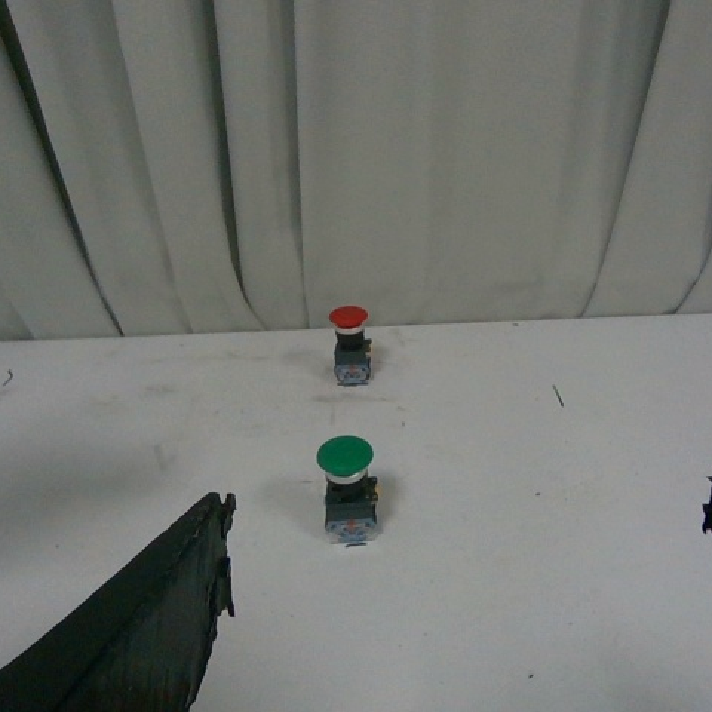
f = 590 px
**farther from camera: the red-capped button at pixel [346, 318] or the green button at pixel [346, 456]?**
I'd go with the red-capped button.

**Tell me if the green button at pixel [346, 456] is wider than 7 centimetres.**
No.

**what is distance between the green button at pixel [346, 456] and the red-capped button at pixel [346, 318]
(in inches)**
Approximately 7.9 inches.

